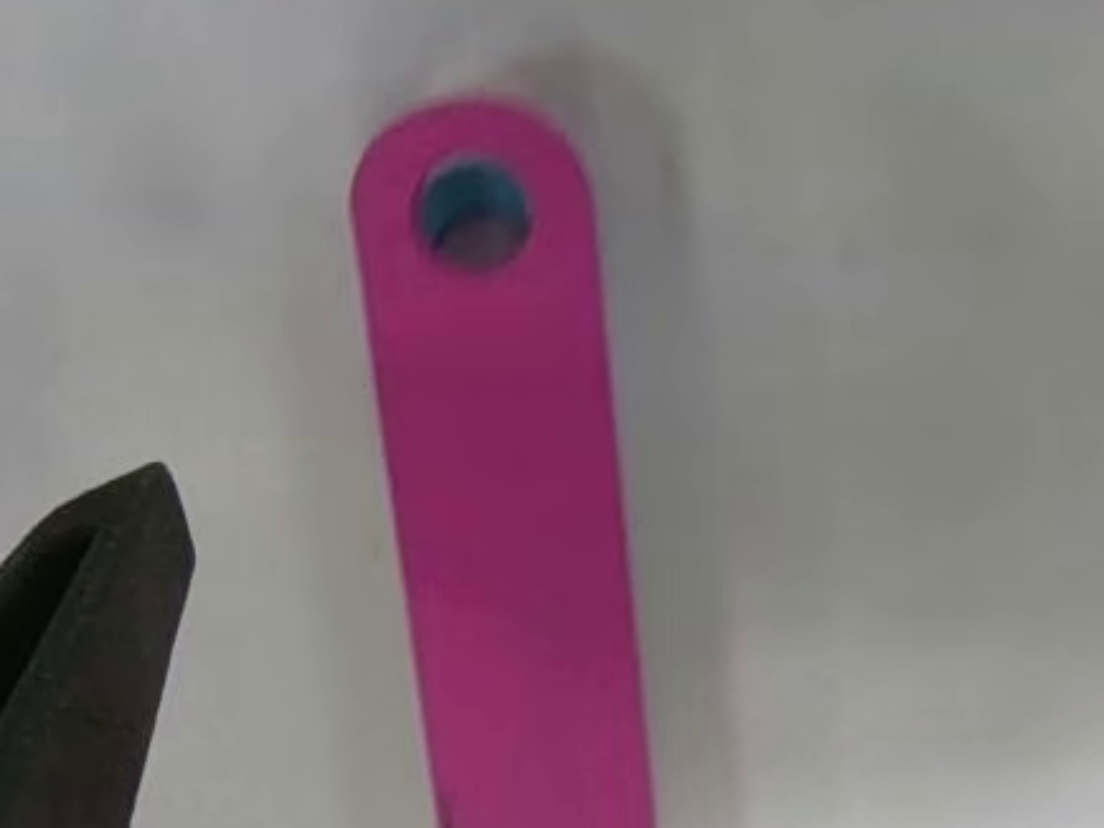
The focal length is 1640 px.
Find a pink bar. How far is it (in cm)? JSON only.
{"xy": [524, 753], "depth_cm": 14.7}
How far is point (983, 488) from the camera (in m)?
0.155
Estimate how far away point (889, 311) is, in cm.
14.9
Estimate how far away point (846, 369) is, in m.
0.150
